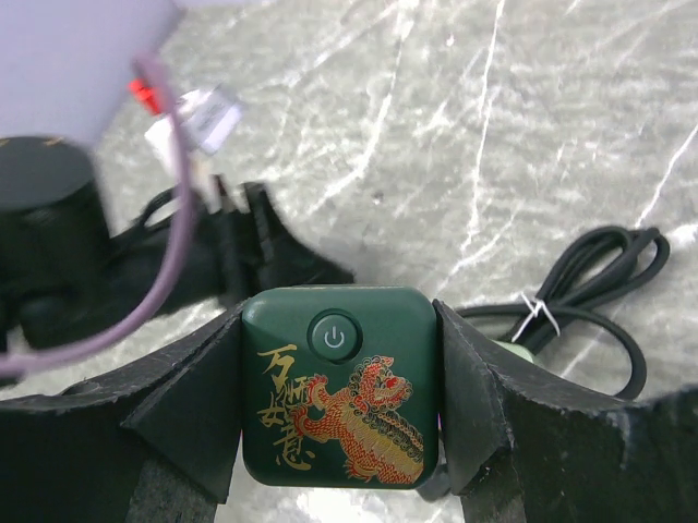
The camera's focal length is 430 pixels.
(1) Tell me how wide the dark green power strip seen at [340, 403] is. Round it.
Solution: around 2 in
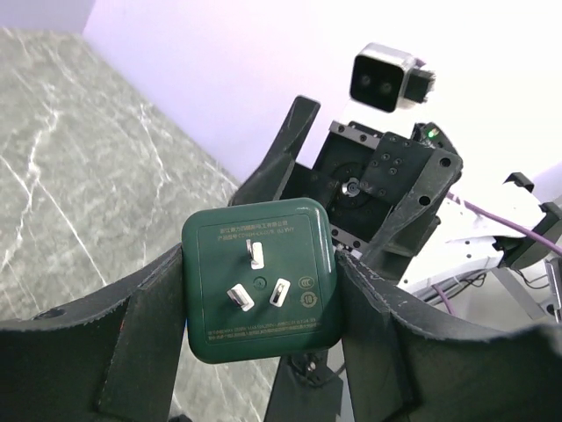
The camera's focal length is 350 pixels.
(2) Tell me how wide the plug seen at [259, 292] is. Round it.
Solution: around 2 in
